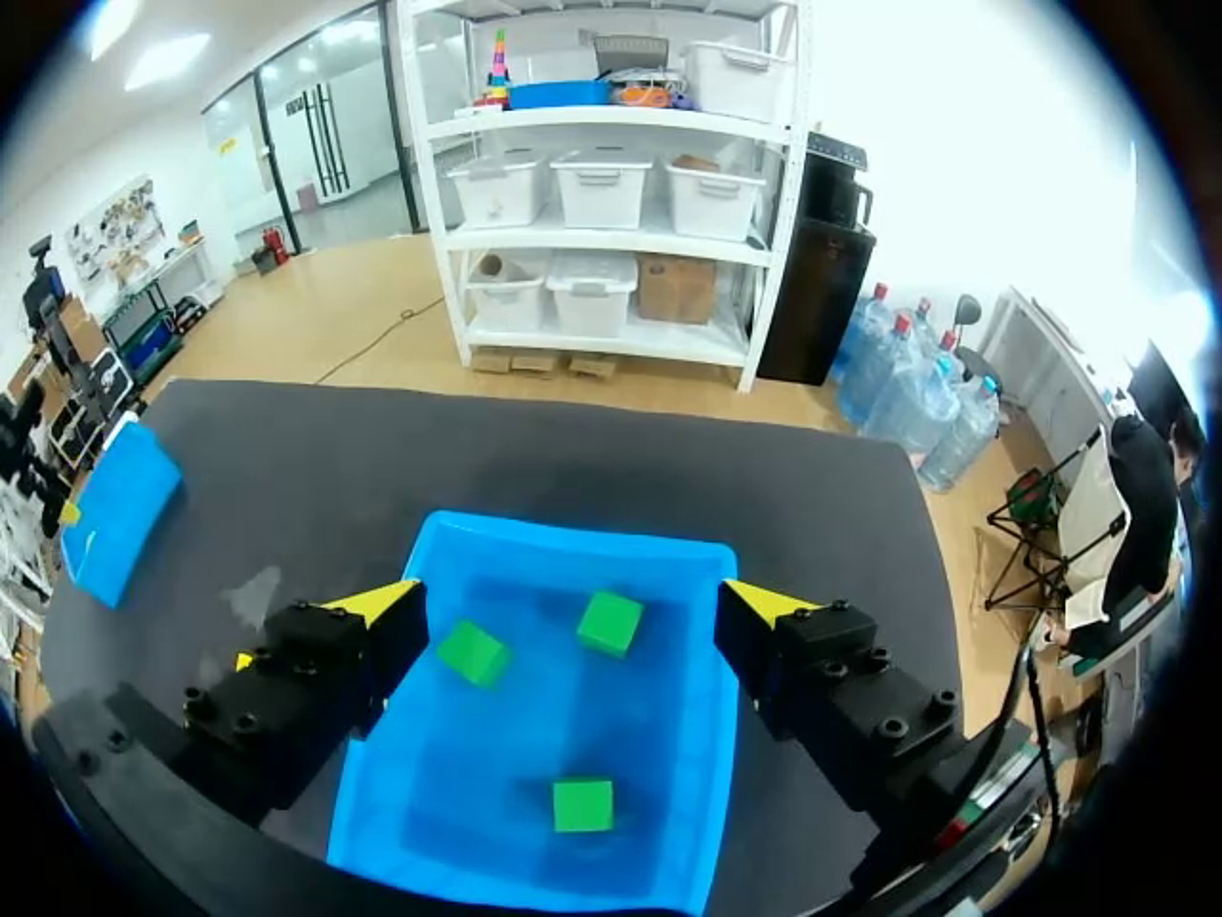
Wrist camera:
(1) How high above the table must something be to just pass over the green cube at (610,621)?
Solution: 4 cm
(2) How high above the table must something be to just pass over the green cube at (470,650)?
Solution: 3 cm
